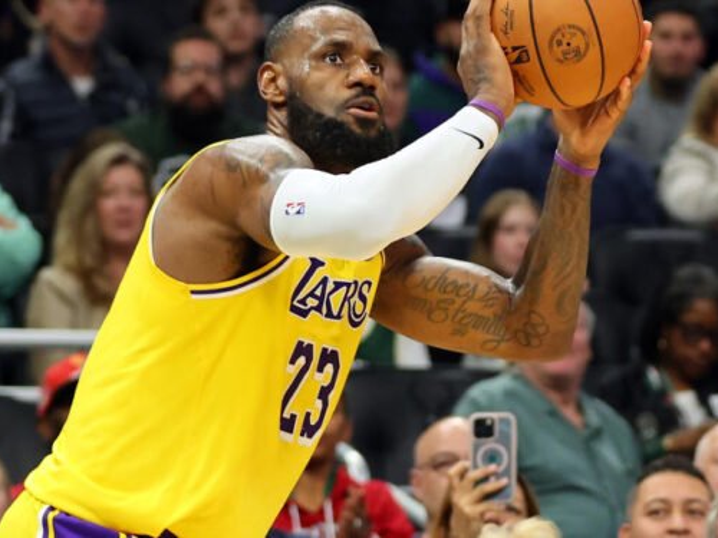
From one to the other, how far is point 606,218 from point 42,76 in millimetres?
3091

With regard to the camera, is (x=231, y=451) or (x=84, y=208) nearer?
(x=231, y=451)

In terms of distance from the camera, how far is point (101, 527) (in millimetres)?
8119

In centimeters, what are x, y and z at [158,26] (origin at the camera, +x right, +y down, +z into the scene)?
(-128, -155, 2254)

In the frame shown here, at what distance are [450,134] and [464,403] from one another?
7.25m

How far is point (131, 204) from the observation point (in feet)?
52.8

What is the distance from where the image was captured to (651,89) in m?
19.8

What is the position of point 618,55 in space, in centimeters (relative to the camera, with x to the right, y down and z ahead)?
(62, -52, 847)

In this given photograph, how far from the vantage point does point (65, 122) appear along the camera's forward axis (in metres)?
18.7

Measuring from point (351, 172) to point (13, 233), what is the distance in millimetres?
8868

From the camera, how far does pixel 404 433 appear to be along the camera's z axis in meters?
15.5

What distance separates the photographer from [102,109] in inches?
753

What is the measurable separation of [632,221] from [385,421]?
3457 millimetres

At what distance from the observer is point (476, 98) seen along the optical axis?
312 inches

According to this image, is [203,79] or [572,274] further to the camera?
[203,79]

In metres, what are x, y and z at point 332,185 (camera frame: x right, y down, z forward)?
(-0.06, -0.17, 7.37)

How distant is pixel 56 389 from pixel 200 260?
6.09 meters

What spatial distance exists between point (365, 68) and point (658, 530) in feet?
15.7

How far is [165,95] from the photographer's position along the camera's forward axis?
1839cm

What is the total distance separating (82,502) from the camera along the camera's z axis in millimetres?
8159

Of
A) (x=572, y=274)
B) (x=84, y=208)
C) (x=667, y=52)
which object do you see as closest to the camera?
(x=572, y=274)

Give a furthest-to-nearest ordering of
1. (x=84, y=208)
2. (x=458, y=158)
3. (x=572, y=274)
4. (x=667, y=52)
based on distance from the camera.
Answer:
(x=667, y=52) > (x=84, y=208) > (x=572, y=274) > (x=458, y=158)

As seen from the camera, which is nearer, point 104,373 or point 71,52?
point 104,373
